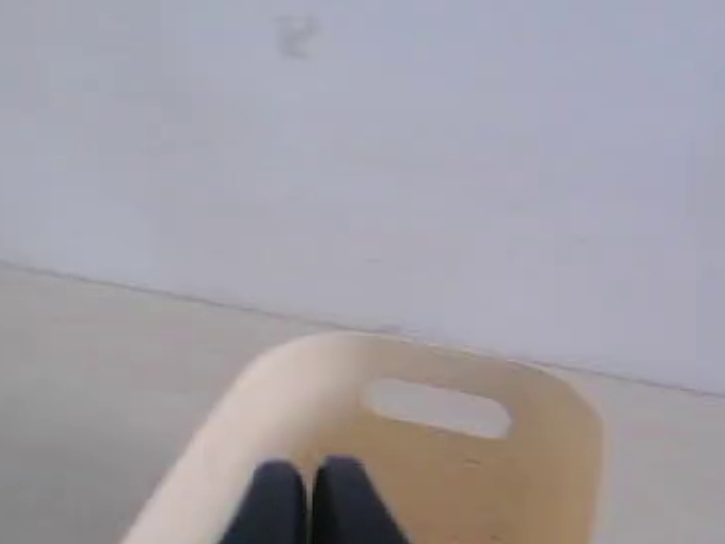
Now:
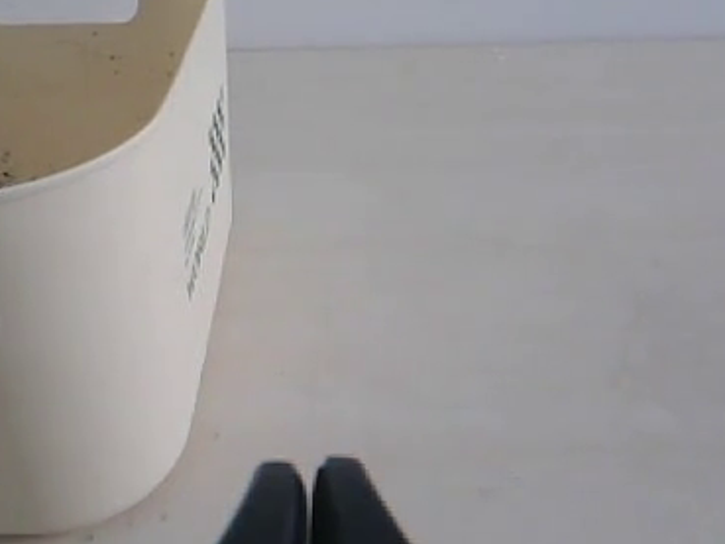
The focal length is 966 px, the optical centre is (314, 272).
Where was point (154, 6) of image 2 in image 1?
[521, 435]
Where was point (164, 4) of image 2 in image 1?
[533, 440]
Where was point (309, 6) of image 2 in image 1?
[657, 358]
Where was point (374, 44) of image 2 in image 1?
[718, 402]
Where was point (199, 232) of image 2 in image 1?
out of view
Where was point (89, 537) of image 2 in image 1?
out of view
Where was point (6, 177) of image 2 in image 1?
hidden
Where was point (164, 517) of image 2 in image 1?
out of view
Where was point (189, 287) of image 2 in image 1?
out of view
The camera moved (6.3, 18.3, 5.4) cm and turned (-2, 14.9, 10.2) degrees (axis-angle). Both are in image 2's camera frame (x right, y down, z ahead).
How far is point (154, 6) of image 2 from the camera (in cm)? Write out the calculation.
Same point in image 1: (521, 435)
Lens distortion: small
Corrected for the turn = (521, 435) rotated by (2, -14.9, -10.2) degrees = (289, 381)
Parallax in y = 381 - 6 = 375 px
Pixels from centre = 381 - 272 = 109 px
Depth = (focal length · move down - pixels from centre · move ahead) / parallax = (966 · 18.3 - 109 · 5.4) / 375 = (17677.8 - 588.6) / 375 = 17089.2 / 375 = 45.6 cm
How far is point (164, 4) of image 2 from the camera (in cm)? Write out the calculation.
Same point in image 1: (533, 440)
Lens distortion: small
Corrected for the turn = (533, 440) rotated by (2, -14.9, -10.2) degrees = (301, 383)
Parallax in y = 383 - 4 = 379 px
Pixels from centre = 383 - 272 = 111 px
Depth = (focal length · move down - pixels from centre · move ahead) / parallax = (966 · 18.3 - 111 · 5.4) / 379 = (17677.8 - 599.4) / 379 = 17078.4 / 379 = 45.1 cm
